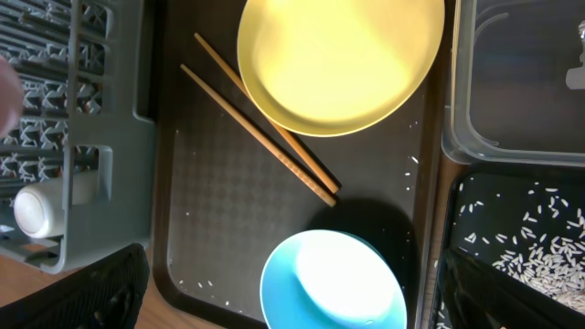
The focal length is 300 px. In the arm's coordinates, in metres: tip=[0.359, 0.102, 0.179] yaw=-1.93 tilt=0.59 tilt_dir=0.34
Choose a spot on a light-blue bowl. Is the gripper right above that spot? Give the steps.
Light-blue bowl: pixel (330, 287)
Going straight down, the gripper lands at: (372, 205)
Error right in the image ≈ -0.038 m
Error up in the image ≈ -0.079 m
Image right, in the arm's axes = (cos(yaw), sin(yaw)) = (cos(-1.93), sin(-1.93)) = (-0.352, -0.936)
Image up, in the arm's axes = (-sin(yaw), cos(yaw)) = (0.936, -0.352)
Move = error right · image right + error up · image up = -0.038 · (-0.352, -0.936) + (-0.079) · (0.936, -0.352) = (-0.061, 0.063) m
New position = tip + move = (0.359, 0.102) + (-0.061, 0.063) = (0.298, 0.165) m
Distance to move = √((-0.061)² + 0.063²) = 0.088 m
Lined up (within 0.02 m)? 0.088 ≥ 0.02, so no
